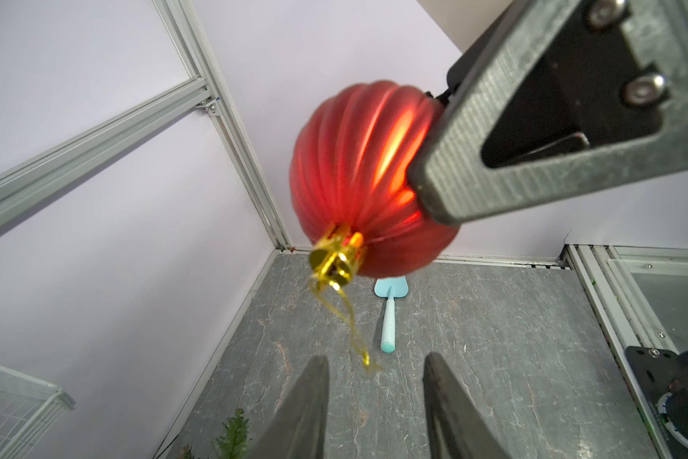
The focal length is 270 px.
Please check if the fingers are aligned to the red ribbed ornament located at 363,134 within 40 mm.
no
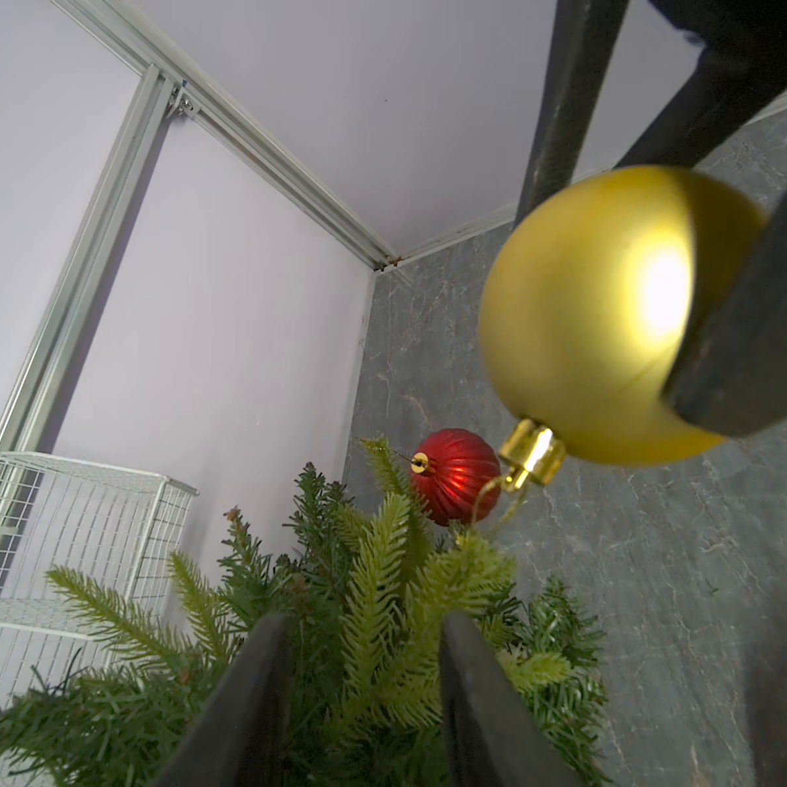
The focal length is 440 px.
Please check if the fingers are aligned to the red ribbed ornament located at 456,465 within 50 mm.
no
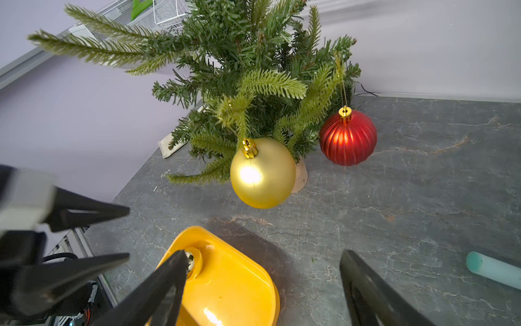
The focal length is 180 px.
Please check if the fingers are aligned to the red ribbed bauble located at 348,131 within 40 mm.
no
